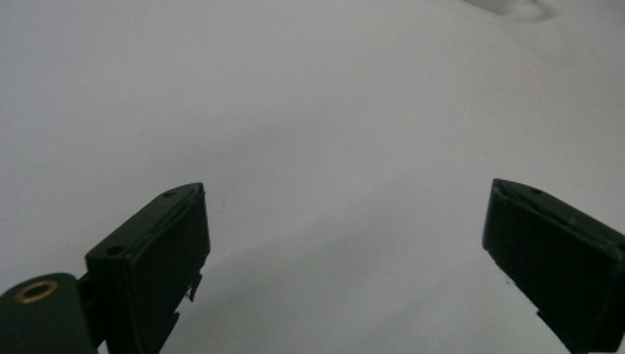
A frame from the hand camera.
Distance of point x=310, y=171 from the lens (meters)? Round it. 0.15 meters, roughly.
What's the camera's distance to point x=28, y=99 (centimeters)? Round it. Roughly 16 centimeters.
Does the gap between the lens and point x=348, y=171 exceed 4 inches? Yep.
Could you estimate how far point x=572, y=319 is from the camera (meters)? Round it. The depth is 0.07 meters.
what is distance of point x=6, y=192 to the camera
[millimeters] 129 millimeters.
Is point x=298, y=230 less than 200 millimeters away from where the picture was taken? Yep.
